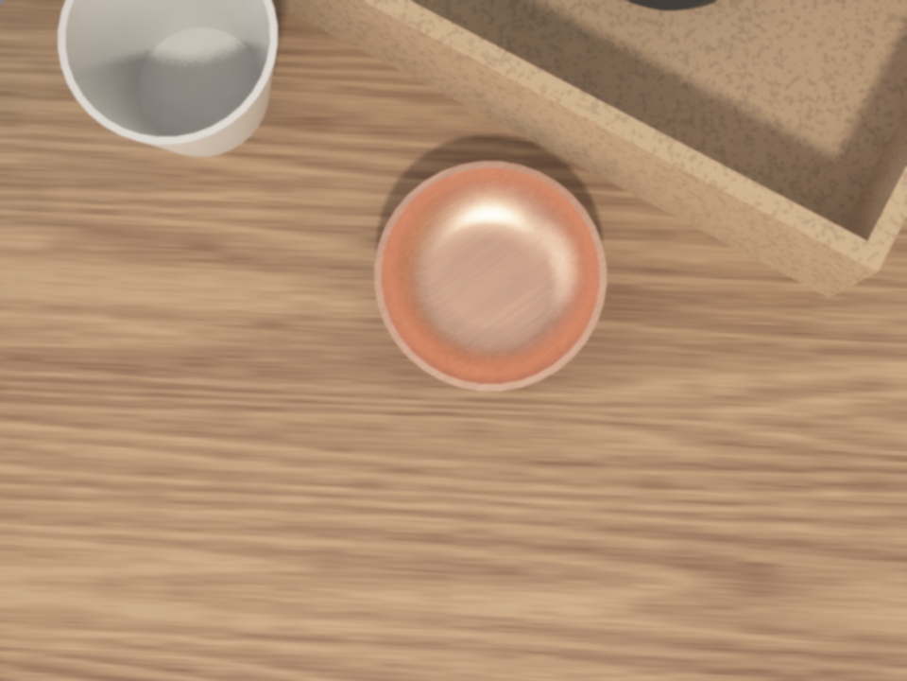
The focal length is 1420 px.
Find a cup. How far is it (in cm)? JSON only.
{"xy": [172, 68], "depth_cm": 64.8}
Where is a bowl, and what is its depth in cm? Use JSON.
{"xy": [490, 275], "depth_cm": 63.7}
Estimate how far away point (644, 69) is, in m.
0.648
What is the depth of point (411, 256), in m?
0.633
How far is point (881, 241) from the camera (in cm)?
56.7
